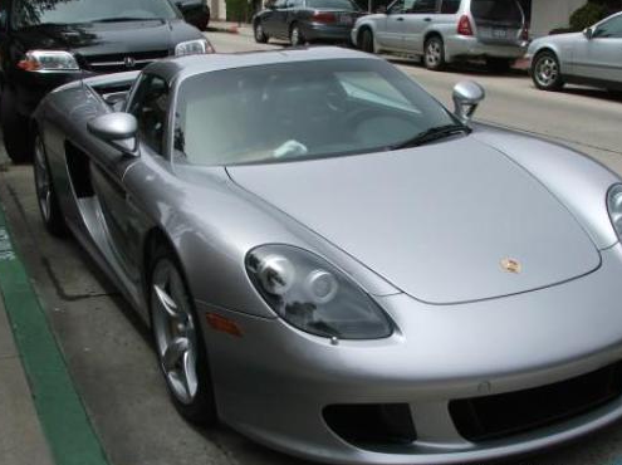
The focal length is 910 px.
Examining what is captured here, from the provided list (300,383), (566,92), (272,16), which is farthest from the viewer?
(272,16)

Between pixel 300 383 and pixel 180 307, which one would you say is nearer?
pixel 300 383

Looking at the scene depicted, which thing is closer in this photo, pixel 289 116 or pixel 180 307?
pixel 180 307

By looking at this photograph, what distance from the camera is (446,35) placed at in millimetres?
17820

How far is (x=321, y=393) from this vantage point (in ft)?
9.23

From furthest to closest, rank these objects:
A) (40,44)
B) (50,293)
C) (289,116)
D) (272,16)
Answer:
(272,16) > (40,44) > (50,293) > (289,116)

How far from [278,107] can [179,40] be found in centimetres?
487

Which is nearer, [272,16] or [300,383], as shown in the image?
[300,383]

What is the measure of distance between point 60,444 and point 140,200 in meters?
1.08

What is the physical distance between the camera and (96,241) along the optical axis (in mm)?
4805

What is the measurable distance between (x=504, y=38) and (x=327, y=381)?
16069mm

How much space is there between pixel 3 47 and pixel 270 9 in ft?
58.5

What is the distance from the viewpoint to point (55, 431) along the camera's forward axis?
11.3 feet

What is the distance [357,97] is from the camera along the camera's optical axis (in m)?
4.45

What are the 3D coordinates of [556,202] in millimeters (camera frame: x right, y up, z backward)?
(960, 116, -3558)

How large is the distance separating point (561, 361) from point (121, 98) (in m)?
3.75

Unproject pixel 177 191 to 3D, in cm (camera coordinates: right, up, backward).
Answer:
(-54, 16, -365)

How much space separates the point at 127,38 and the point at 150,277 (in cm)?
538

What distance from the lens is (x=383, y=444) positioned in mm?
2853

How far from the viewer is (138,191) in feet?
12.9

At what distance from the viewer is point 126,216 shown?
13.6 ft

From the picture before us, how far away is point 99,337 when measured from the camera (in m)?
4.47

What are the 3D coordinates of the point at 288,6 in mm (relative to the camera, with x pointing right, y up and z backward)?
(-628, 6255, -25017)
